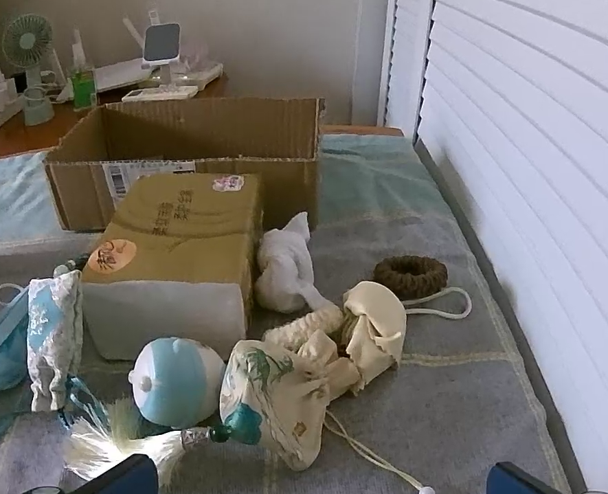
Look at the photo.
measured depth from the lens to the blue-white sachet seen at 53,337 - 10 inches.
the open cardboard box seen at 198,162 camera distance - 15 inches.
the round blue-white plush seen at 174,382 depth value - 9 inches.
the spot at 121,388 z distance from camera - 11 inches.
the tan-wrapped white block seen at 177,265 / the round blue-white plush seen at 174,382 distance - 3 inches.
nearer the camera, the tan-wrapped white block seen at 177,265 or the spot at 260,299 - The tan-wrapped white block seen at 177,265.
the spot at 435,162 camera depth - 22 inches.
